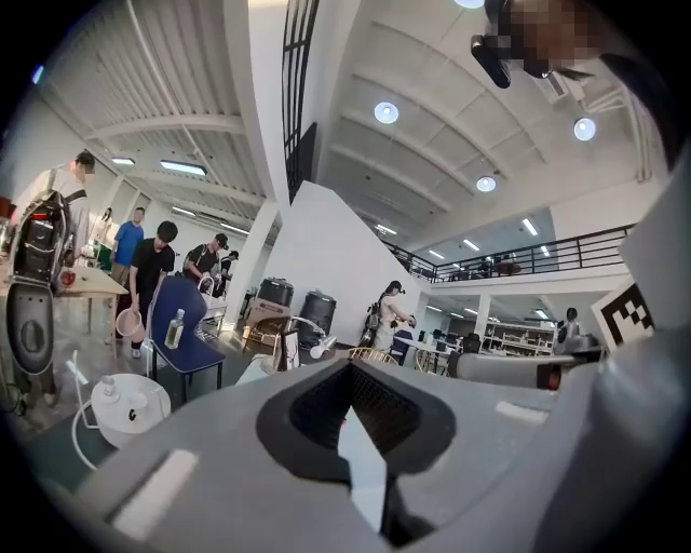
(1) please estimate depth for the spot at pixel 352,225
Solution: about 3.83 m
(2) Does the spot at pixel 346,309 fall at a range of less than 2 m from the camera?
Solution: no
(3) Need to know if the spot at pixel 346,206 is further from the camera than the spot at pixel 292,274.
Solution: yes
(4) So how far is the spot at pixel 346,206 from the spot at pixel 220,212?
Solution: about 3.67 m
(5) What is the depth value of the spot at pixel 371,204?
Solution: about 6.43 m
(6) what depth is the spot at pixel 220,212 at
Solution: about 3.88 m
